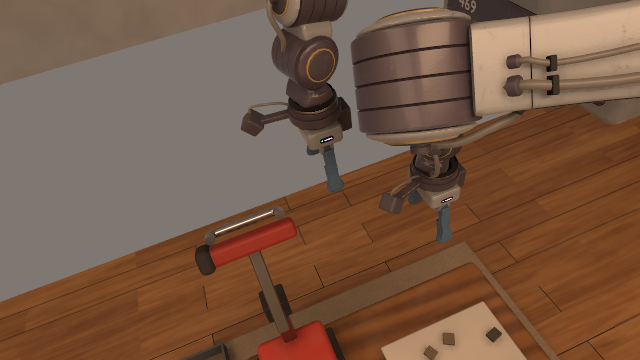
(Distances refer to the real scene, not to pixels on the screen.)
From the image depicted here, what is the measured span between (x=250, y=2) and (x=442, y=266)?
11.085 feet

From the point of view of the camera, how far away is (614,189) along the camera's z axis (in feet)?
6.637

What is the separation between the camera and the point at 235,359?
65.13 inches

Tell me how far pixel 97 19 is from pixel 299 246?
3.116 meters

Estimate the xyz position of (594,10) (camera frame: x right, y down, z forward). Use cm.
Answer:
(16.1, -9.9, 23.4)

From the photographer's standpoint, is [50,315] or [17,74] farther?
[17,74]

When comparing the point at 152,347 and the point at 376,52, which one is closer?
the point at 376,52

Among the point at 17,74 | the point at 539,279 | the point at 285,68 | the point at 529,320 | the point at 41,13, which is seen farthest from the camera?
the point at 17,74

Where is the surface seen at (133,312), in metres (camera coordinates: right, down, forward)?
(-0.884, 0.628, 1.895)

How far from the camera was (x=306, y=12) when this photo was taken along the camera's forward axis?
40.2 cm

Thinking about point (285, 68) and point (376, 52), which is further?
point (285, 68)

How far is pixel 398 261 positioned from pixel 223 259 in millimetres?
1415

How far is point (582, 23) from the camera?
0.236m

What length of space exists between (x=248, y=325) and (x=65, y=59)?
3410mm

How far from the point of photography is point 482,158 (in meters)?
2.288

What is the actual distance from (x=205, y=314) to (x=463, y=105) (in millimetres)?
1828

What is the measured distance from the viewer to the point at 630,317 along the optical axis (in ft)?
5.219

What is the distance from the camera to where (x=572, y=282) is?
171.9 cm

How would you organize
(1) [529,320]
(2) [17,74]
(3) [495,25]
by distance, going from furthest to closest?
1. (2) [17,74]
2. (1) [529,320]
3. (3) [495,25]

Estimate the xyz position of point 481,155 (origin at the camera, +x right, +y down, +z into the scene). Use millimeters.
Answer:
(931, -141, 2306)

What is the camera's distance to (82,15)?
3607 millimetres

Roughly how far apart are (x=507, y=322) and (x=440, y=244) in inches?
42.24

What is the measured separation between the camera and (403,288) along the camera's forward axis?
5.822 ft
